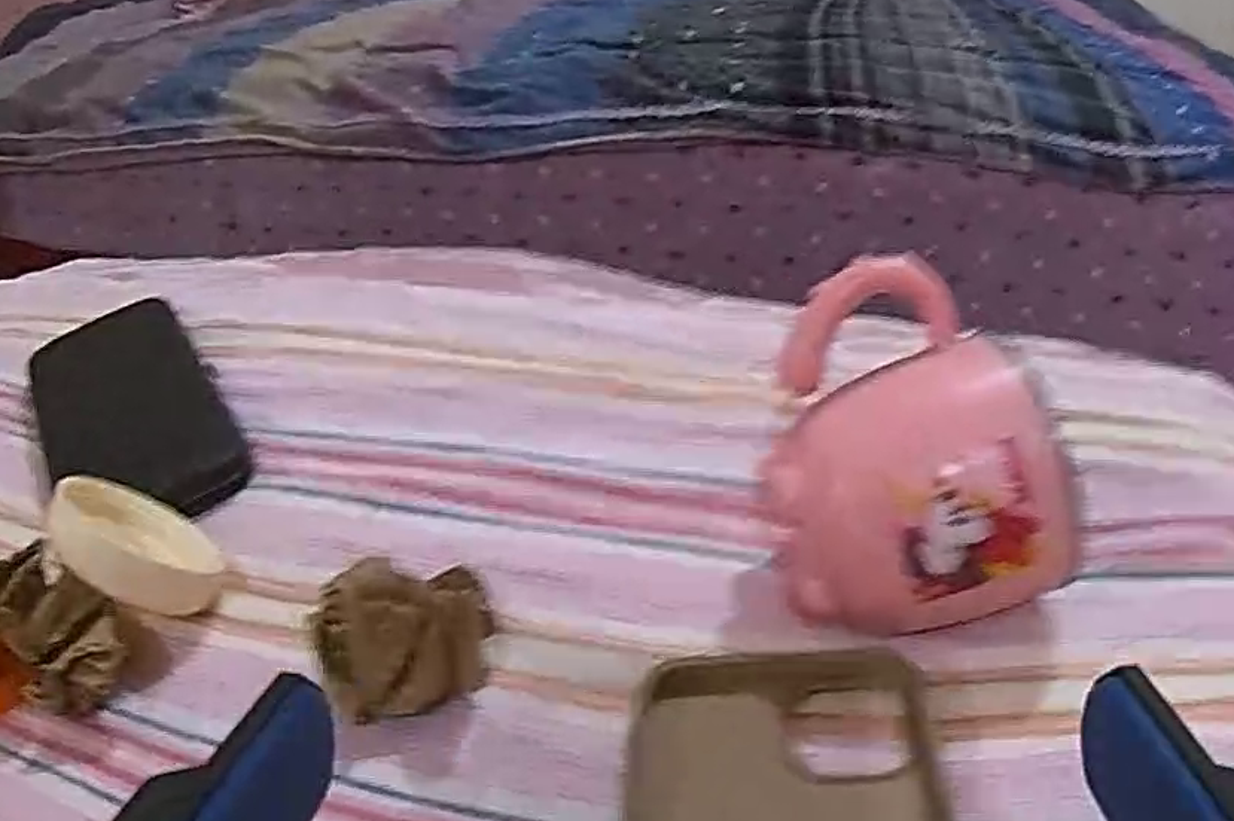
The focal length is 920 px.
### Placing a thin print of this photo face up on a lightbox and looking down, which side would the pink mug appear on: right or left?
right

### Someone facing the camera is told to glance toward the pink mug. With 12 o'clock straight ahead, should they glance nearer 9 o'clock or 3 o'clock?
9 o'clock

